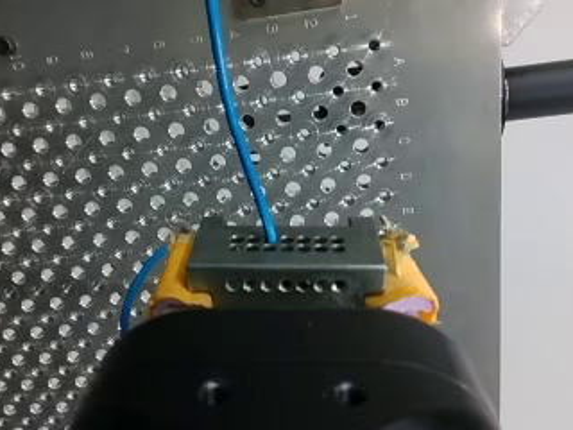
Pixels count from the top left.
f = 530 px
Which one's further back, the grey connector at [285, 257] or the metal table at [444, 135]? I'd go with the metal table.
So how far away from us is the perforated table at [42, 180] in this picture in cm? Somewhere near 31.7 centimetres.
Find the depth of point [65, 326]. Use cm. Roughly 35.3 centimetres from the viewpoint.
Between point [101, 151] and point [196, 249], which is nearer the lens? I'd say point [196, 249].
Point [269, 70] vs point [555, 239], which is nearer the lens? Looks like point [269, 70].
From the camera, how far is point [561, 147] in cm? Approximately 31.9 centimetres.
How far does point [452, 212] lie from the point of view of this shot in cm? Point [452, 212] sits about 30.1 centimetres away.
